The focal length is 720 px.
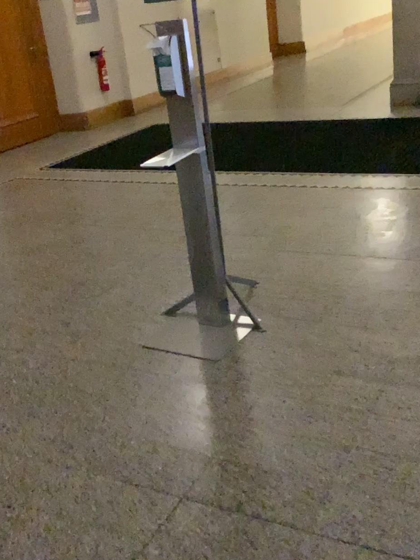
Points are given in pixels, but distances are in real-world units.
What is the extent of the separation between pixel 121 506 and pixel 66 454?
36 centimetres

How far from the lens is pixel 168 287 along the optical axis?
12.3ft

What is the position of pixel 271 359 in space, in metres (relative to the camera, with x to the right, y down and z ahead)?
(0.25, 0.32, 2.95)

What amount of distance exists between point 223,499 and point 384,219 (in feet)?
8.41

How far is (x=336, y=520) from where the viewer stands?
2.08 m

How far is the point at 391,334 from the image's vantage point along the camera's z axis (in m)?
3.02

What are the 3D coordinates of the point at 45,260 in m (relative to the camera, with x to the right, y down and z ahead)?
(-0.99, -0.12, 4.34)

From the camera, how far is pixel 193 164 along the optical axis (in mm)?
3028

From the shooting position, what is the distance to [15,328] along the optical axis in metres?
3.50

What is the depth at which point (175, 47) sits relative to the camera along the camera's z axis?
109 inches

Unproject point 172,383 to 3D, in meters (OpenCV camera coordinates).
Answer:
(-0.15, 0.40, 2.87)

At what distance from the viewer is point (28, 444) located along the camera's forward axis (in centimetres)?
259

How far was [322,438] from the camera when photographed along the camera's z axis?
2437 mm

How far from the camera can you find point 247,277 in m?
3.74
